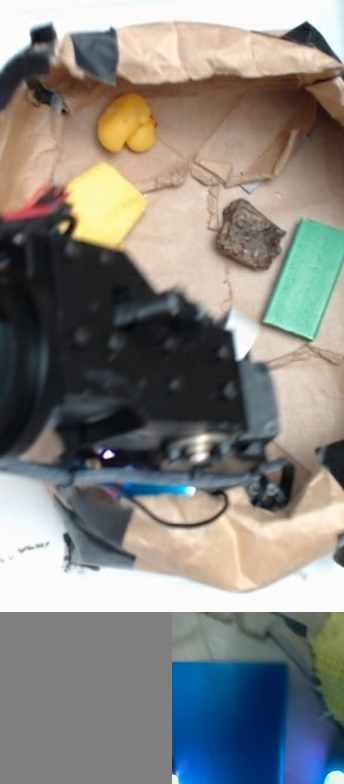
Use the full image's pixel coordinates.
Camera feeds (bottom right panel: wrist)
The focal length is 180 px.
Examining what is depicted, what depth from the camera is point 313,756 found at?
6.5 cm

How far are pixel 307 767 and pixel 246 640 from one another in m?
0.049

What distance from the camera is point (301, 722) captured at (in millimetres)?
63

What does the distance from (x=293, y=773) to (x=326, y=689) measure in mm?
32

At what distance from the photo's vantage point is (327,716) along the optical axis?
0.064 metres

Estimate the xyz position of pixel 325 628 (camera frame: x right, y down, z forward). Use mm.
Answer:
(21, -22, 60)

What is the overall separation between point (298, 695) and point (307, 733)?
1.4 centimetres

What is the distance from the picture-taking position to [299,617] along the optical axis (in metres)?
0.059

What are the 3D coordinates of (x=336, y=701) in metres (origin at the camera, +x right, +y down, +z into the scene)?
(0.025, 0.001, 0.060)

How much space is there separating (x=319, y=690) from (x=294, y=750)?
2.3 centimetres

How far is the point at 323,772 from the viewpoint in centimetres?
6.6

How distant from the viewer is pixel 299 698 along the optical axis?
6.2 cm

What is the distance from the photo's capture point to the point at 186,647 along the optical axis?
2.27 inches

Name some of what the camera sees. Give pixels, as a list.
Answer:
- blue block (228,748)

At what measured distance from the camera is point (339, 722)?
0.063m
